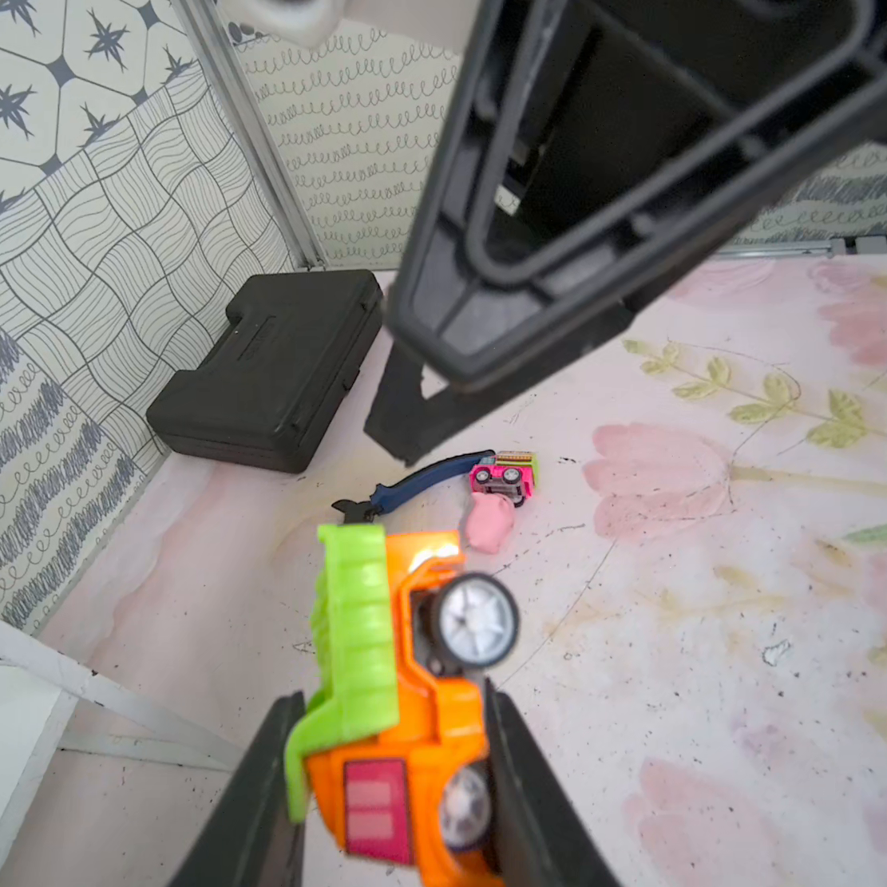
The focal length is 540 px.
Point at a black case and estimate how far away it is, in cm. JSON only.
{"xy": [249, 410], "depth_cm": 51.1}
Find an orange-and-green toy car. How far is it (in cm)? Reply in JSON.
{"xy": [413, 620], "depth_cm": 8.6}
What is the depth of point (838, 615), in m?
0.312
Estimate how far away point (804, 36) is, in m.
0.070
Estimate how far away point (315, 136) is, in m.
0.702
